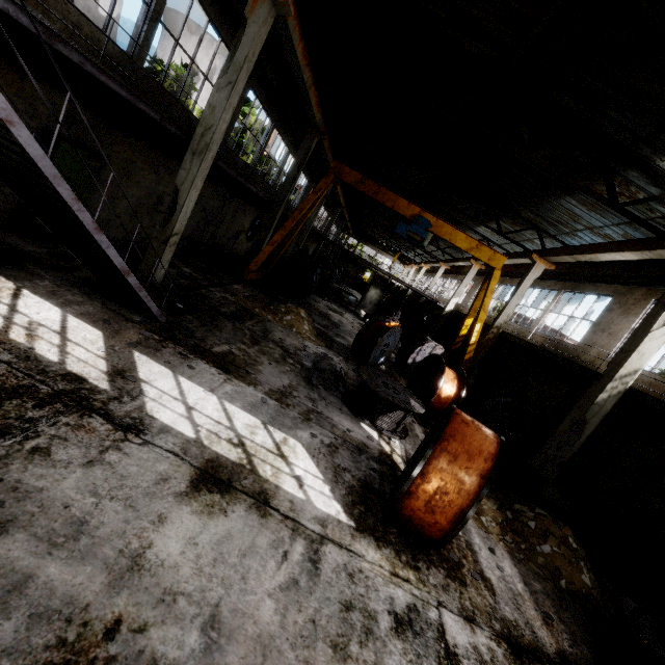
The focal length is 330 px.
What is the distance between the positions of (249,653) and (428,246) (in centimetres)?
4255

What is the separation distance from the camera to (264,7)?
25.3ft

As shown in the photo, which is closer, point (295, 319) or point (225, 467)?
point (225, 467)

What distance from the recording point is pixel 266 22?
7938mm

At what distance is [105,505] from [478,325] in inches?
608

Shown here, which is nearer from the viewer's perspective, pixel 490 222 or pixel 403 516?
pixel 403 516

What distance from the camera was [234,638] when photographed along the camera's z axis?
288cm

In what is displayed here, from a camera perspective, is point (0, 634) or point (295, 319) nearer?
point (0, 634)

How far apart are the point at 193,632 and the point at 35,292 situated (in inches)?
248

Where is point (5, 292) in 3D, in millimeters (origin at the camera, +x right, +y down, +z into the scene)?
(-5528, -677, 5625)

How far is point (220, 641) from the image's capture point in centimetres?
281

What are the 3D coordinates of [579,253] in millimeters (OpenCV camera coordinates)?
(9602, -3093, 12938)

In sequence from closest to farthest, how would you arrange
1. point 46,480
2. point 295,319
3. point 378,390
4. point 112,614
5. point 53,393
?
1. point 112,614
2. point 46,480
3. point 53,393
4. point 378,390
5. point 295,319

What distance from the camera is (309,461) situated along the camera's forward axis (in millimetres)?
5715

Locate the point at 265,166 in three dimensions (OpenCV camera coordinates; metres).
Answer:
(-7.81, -19.31, 38.75)

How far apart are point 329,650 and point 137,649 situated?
1.73 m

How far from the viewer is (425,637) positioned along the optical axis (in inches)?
151

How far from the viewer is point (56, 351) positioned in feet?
16.3

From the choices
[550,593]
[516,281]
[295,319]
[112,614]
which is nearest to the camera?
[112,614]

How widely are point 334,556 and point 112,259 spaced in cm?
526

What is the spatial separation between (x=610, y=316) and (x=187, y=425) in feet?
54.9

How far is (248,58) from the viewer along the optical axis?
8.03 m

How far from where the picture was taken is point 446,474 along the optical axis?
15.1 ft
